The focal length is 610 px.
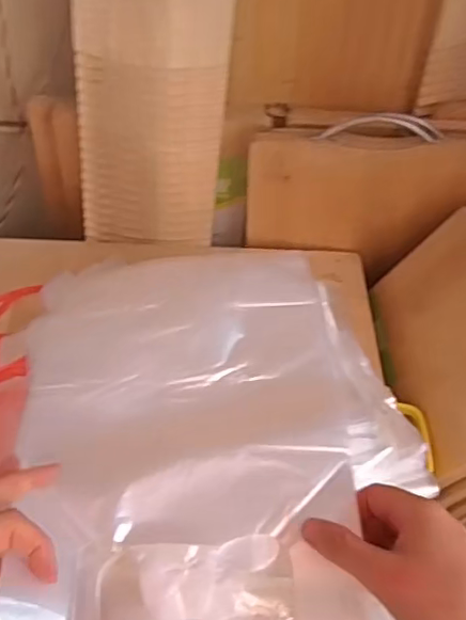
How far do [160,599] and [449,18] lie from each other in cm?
59.8

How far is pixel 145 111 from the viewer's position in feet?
2.129

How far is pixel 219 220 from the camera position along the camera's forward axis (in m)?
0.785

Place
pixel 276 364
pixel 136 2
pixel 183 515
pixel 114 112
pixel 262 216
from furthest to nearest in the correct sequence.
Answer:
pixel 262 216 > pixel 114 112 > pixel 136 2 > pixel 276 364 > pixel 183 515

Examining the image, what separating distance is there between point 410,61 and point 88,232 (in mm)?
417

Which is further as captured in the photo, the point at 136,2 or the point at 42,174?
the point at 42,174

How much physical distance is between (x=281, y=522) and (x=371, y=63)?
0.520 m

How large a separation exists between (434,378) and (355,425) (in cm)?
23.2

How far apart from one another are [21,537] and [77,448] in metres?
0.101

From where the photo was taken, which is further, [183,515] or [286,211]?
[286,211]

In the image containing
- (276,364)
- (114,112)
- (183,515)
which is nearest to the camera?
(183,515)

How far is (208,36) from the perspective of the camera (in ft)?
1.985

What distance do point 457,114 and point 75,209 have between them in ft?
1.537

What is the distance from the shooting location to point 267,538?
391 mm

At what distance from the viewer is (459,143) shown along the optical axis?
63.6cm

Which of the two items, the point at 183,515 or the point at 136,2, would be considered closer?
the point at 183,515

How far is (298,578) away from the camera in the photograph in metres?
0.384

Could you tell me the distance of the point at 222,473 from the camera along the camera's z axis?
40.3 centimetres

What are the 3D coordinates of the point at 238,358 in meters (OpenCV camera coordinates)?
(0.004, 0.038, 0.487)

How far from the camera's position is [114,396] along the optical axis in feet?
1.517

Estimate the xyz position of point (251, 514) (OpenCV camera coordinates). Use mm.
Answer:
(11, 132, 394)

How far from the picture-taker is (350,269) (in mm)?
740

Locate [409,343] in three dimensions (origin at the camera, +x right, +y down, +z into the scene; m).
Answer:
(0.190, 0.036, 0.679)
